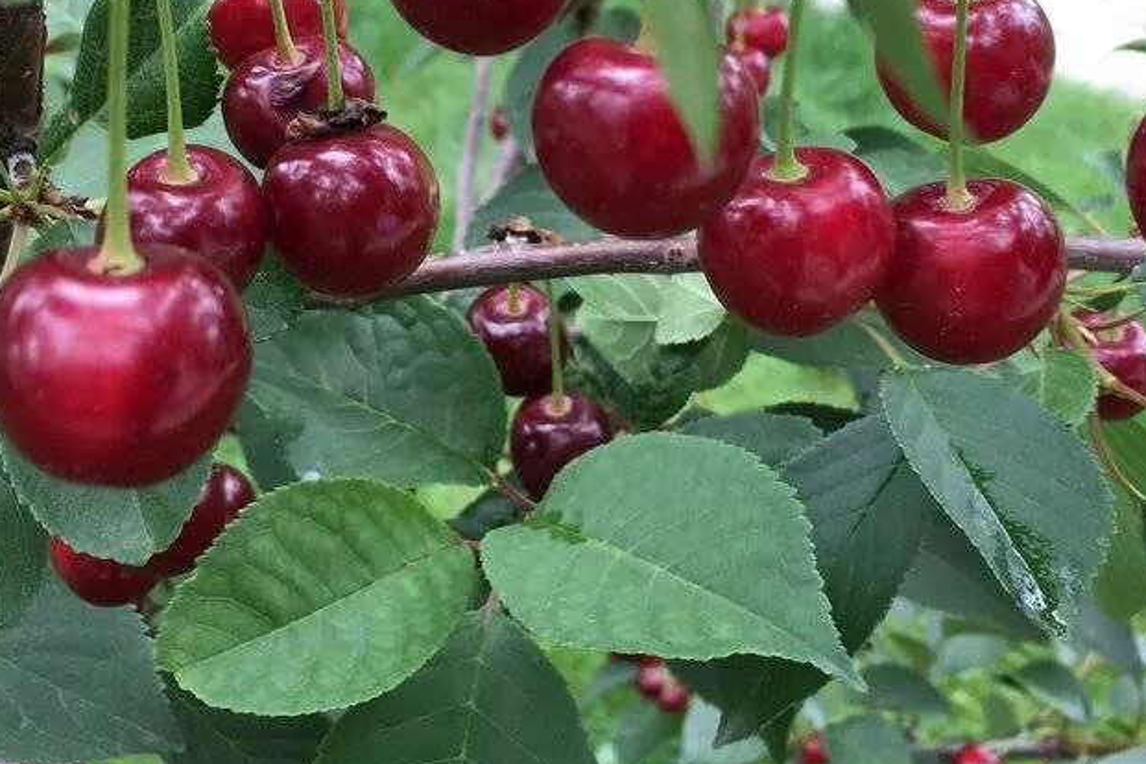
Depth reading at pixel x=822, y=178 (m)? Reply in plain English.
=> The distance between the camera and pixel x=822, y=178 comes out to 0.271 metres.
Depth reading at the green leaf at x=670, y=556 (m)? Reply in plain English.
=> The distance between the camera and the green leaf at x=670, y=556 comes out to 0.260 metres.
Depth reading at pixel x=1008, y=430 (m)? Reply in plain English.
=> The distance between the camera and pixel x=1008, y=430 comes out to 0.269 metres.
